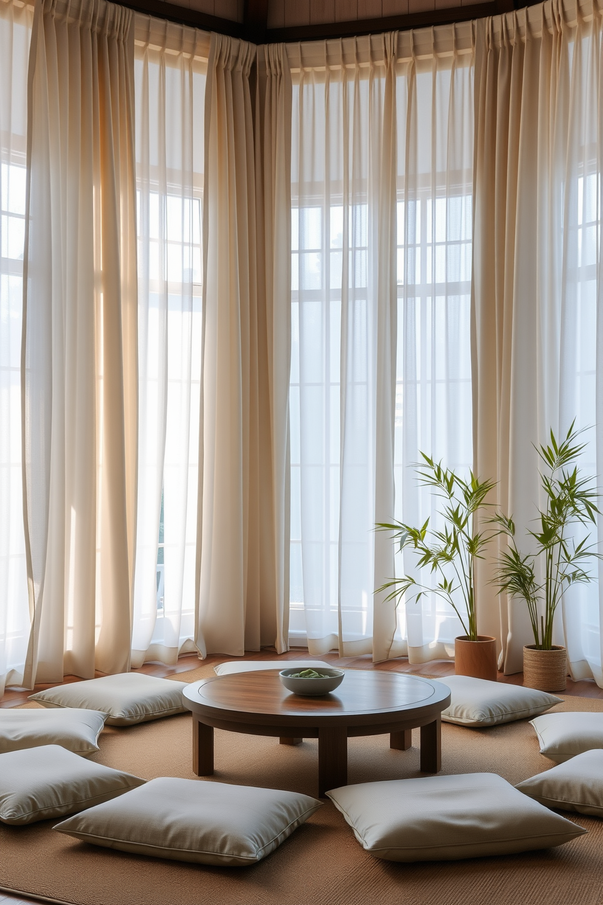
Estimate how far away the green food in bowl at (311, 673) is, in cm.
295.5
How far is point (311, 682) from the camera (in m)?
2.90
